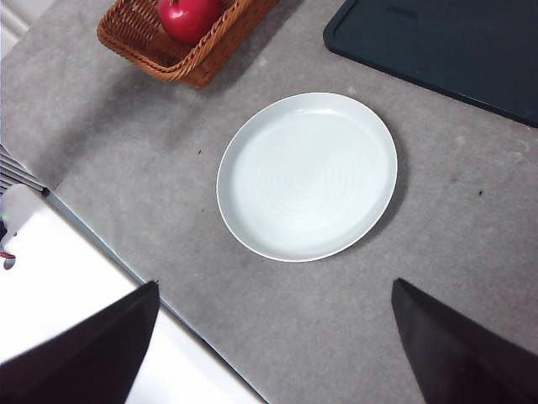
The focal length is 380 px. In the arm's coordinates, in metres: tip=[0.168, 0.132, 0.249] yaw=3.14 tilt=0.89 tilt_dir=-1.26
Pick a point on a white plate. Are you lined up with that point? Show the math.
White plate: pixel (307, 174)
Spot straight below the gripper: (372, 353)
Error right in the picture ≈ -0.045 m
Error up in the picture ≈ 0.171 m
Picture right, in the arm's axes = (cos(yaw), sin(yaw)) = (cos(3.14), sin(3.14)) = (-1.000, 0.002)
Picture up, in the arm's axes = (-sin(yaw), cos(yaw)) = (-0.002, -1.000)
Move = error right × picture right + error up × picture up = -0.045 × (-1.000, 0.002) + 0.171 × (-0.002, -1.000) = (0.045, -0.171) m
Goal = tip + move = (0.168, 0.132) + (0.045, -0.171) = (0.213, -0.039) m
Distance to move = √(0.045² + (-0.171)²) = 0.177 m
Lined up (within 0.02 m)? 0.177 ≥ 0.02, so no
